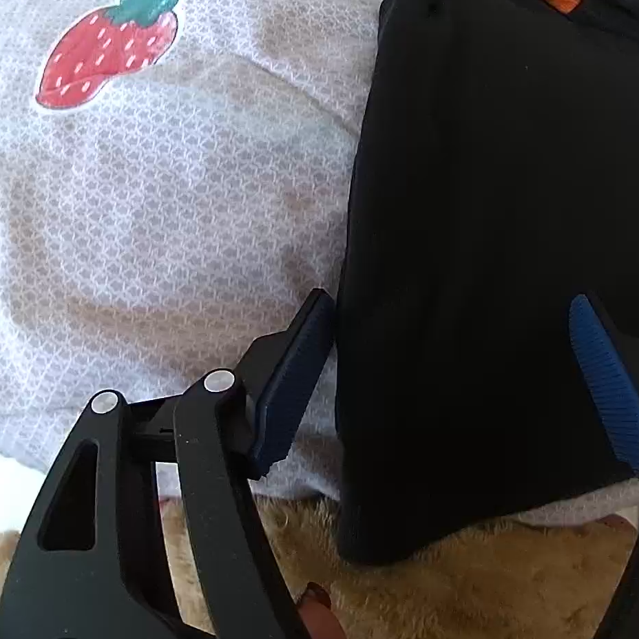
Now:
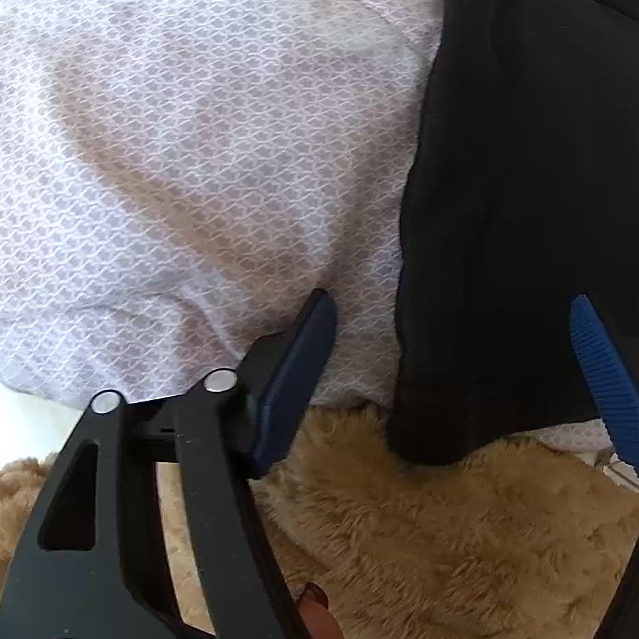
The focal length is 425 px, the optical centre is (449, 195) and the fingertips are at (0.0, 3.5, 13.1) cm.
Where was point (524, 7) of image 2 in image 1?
[474, 55]
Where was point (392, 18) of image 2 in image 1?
[320, 96]
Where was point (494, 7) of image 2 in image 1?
[438, 61]
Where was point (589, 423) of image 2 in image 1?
[578, 499]
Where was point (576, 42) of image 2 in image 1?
[541, 83]
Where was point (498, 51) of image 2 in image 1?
[436, 116]
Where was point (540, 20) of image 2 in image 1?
[494, 66]
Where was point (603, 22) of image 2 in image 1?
[580, 49]
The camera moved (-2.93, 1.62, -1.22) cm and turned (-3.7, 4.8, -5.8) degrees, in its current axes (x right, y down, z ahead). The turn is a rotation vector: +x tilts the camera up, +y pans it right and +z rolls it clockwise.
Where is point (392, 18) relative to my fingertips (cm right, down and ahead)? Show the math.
Match in image 1: (320, 96)
Lens distortion: noticeable, but triangulation still works here
Without the rotation = (320, 96) rotated by (3.7, -4.8, 5.8) degrees = (290, 48)
Shift in x = 290 - 392 = -102 px
Pixels from centre = 290 - 449 = -159 px
Depth = (focal length * move right - pixels from centre * move ahead) / shift = (425 * (-2.93) - (-159) * (-1.22)) / (-102) = (-1245.25 - 193.98) / (-102) = -1439.23 / (-102) = 14.1 cm
Right of the camera: about -2.0 cm
Down from the camera: about -6.3 cm
Offset = (right, down, depth) - fingertips = (-2.0, -6.3, 14.1) - (0.0, 3.5, 13.1) = (-2.0, -9.8, 1.0) cm
If I closed now, would that point be between the fingertips? no
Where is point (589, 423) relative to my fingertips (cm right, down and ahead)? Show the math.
Match in image 1: (578, 499)
Lens distortion: noticeable, but triangulation still works here
Without the rotation = (578, 499) rotated by (3.7, -4.8, 5.8) degrees = (508, 463)
Shift in x = 508 - 589 = -81 px
Pixels from centre = 508 - 449 = 59 px
Depth = (focal length * move right - pixels from centre * move ahead) / shift = (425 * (-2.93) - 59 * (-1.22)) / (-81) = (-1245.25 - (-71.98)) / (-81) = -1173.27 / (-81) = 14.5 cm
Right of the camera: about 5.6 cm
Down from the camera: about 9.0 cm
Offset = (right, down, depth) - fingertips = (5.6, 9.0, 14.5) - (0.0, 3.5, 13.1) = (5.6, 5.5, 1.4) cm
If I closed now, would that point be between the fingertips? no
